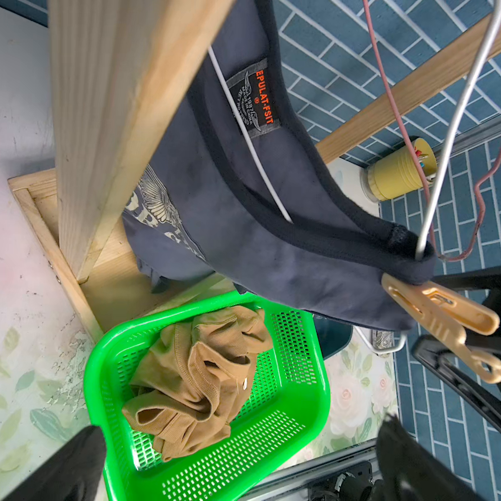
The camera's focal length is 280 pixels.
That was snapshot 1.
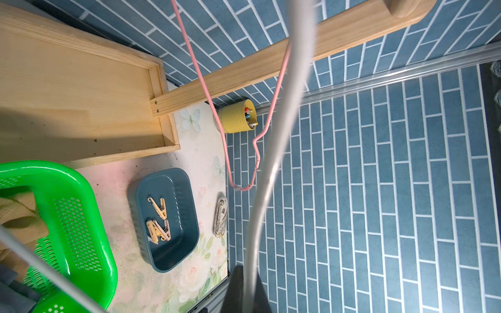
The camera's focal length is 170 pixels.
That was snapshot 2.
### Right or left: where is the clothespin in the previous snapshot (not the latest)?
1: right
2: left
1

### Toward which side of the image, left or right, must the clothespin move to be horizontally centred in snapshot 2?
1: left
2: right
2

